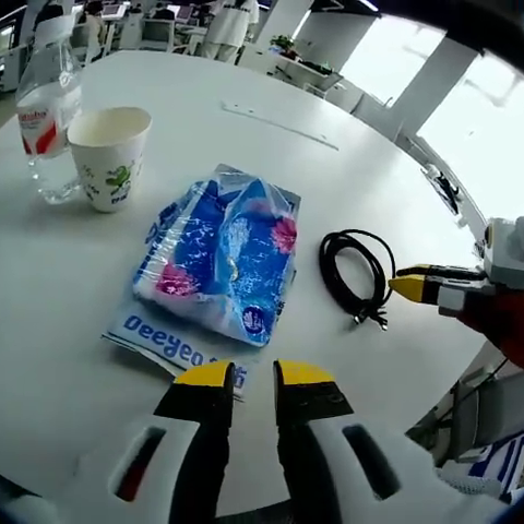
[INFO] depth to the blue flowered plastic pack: 15 centimetres
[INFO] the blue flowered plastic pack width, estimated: 13 centimetres
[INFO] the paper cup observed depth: 16 centimetres
